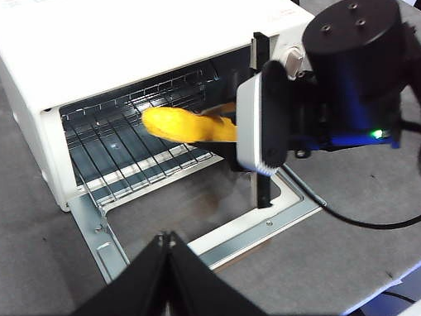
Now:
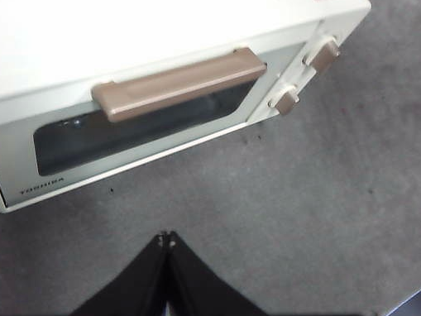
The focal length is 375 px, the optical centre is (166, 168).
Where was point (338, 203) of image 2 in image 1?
[342, 187]
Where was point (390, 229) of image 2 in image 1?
[395, 204]
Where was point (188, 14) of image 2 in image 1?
[177, 43]
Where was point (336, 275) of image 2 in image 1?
[346, 244]
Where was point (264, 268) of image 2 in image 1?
[279, 242]
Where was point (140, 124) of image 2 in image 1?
hidden
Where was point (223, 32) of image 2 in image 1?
[202, 51]
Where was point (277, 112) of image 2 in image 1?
hidden
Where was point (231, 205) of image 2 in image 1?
[245, 196]
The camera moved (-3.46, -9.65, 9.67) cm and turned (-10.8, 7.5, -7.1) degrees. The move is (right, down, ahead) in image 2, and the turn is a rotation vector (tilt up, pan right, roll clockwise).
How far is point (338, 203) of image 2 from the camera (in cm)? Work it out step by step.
Match in image 1: (342, 187)
Lens distortion: small
Corrected for the turn = (342, 187) rotated by (10.8, -7.5, 7.1) degrees = (287, 135)
Shift in y = 135 - 203 = -68 px
Pixels from centre = 135 - 168 = -33 px
Depth = (focal length × move down - pixels from centre × move ahead) / shift = (375 × (-9.65) - (-33) × 9.67) / (-68) = (-3618.75 - (-319.11)) / (-68) = -3299.64 / (-68) = 48.5 cm
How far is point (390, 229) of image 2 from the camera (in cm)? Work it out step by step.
Match in image 1: (395, 204)
Lens distortion: small
Corrected for the turn = (395, 204) rotated by (10.8, -7.5, 7.1) degrees = (330, 156)
Shift in y = 156 - 229 = -73 px
Pixels from centre = 156 - 168 = -12 px
Depth = (focal length × move down - pixels from centre × move ahead) / shift = (375 × (-9.65) - (-12) × 9.67) / (-73) = (-3618.75 - (-116.04)) / (-73) = -3502.71 / (-73) = 48.0 cm
